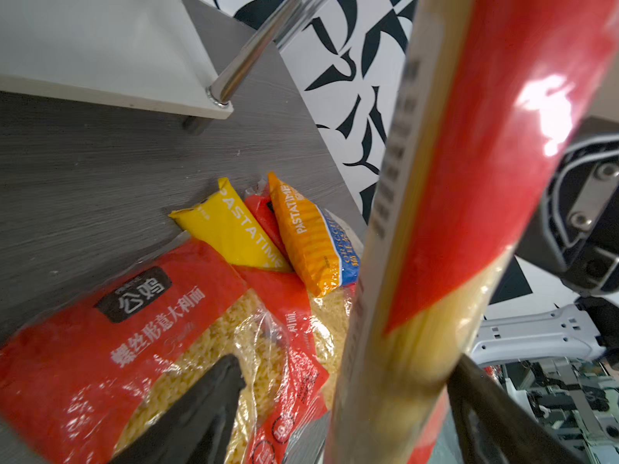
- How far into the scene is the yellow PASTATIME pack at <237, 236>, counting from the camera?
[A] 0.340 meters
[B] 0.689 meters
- [A] 0.340 meters
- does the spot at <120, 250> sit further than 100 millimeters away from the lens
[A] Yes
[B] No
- [A] Yes
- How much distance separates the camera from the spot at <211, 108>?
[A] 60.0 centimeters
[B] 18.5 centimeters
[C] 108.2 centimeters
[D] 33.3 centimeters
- [D] 33.3 centimeters
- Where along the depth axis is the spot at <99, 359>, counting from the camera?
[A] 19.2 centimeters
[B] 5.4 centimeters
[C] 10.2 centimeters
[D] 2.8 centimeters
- [A] 19.2 centimeters
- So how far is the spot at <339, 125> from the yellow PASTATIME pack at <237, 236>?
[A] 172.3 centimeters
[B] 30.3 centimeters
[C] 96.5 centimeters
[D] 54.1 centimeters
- [D] 54.1 centimeters
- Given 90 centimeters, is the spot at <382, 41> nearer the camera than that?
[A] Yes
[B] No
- [A] Yes
